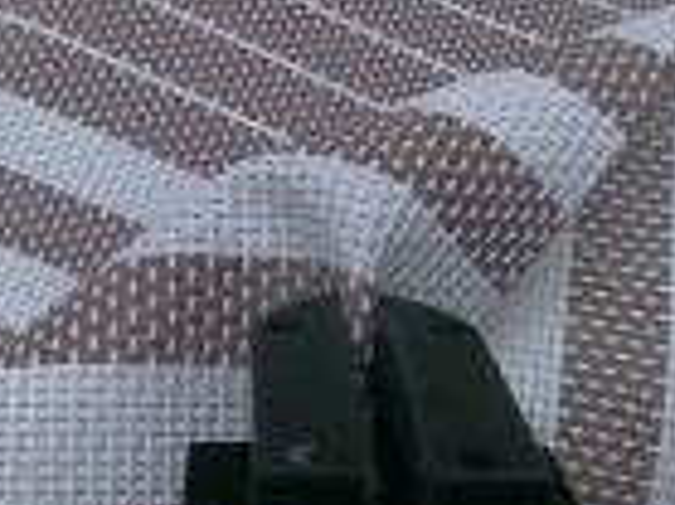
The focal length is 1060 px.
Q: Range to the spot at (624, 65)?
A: 14.7 cm.
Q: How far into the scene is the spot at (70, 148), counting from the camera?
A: 16.7 cm.
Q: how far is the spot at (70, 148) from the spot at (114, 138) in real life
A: 0.7 cm.
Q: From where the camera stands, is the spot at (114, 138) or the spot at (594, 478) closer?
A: The spot at (594, 478).
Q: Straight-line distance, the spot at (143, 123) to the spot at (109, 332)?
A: 6.8 cm.
